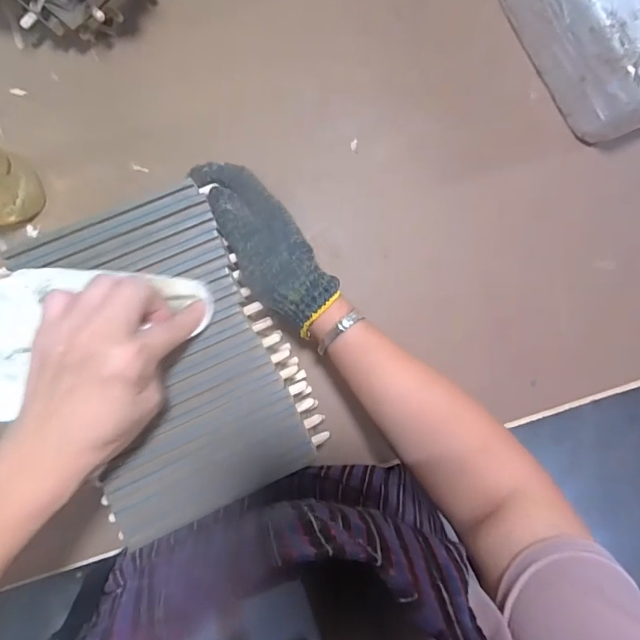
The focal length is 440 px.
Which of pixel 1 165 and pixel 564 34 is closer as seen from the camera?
pixel 1 165

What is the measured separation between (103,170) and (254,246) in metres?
0.222

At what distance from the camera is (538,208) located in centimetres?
48.5

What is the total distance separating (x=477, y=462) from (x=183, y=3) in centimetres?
52.7

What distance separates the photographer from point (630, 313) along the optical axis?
1.600 feet

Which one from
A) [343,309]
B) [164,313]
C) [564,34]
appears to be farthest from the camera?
[564,34]

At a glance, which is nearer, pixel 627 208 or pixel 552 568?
pixel 552 568

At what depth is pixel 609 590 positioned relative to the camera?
0.761 feet

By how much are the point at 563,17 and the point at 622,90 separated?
94mm

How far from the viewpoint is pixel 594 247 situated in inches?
18.88

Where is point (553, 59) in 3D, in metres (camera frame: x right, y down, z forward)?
(0.251, -0.281, 0.443)

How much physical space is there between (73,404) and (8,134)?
1.154ft

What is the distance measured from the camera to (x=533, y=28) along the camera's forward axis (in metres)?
0.440

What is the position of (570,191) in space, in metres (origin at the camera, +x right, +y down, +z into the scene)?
(0.285, -0.147, 0.479)

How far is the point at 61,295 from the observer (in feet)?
0.947

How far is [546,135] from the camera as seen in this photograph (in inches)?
18.74

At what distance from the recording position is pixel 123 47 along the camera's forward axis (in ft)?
1.464

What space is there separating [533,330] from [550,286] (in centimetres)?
5.2

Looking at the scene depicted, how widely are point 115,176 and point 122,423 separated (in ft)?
0.950

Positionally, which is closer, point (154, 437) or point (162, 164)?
point (154, 437)

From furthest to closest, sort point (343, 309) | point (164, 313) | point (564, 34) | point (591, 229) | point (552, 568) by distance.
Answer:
point (591, 229), point (564, 34), point (343, 309), point (164, 313), point (552, 568)

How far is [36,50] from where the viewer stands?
44.3 centimetres

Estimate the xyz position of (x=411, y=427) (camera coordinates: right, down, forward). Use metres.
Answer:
(0.067, 0.076, 0.324)
